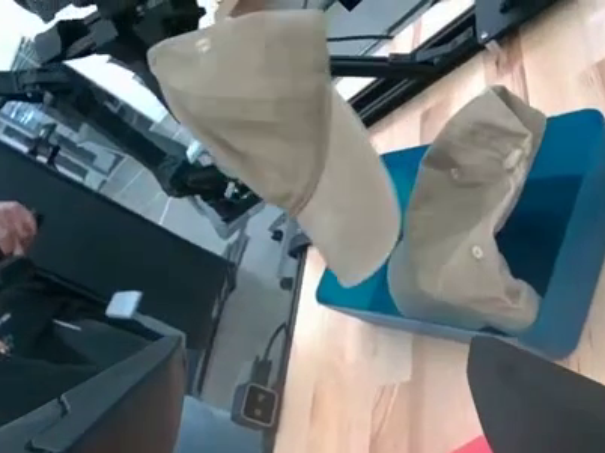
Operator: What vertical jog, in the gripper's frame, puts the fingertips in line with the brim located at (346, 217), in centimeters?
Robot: In the gripper's frame, the vertical correction needed to align with the brim located at (346, 217) is 2.5 cm down.
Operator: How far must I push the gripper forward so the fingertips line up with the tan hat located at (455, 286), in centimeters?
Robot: Something like 20.6 cm.
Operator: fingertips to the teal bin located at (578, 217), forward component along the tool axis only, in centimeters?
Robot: 23.5 cm more.
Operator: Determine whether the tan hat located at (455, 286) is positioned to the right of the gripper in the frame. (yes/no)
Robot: Yes.
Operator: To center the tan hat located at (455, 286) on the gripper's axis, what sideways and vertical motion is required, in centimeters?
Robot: The gripper should go 10.3 cm right and 6.6 cm down.
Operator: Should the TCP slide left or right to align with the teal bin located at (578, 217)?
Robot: Looks like right.
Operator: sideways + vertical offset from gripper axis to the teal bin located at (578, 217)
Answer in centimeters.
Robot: It's 19.4 cm right and 2.5 cm down.
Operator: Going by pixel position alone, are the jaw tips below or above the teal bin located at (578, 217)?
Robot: In the picture, the jaw tips are below the teal bin located at (578, 217).
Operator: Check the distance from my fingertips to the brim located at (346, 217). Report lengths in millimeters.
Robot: The gap is 233 mm.
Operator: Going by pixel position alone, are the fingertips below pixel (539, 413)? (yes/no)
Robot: No.
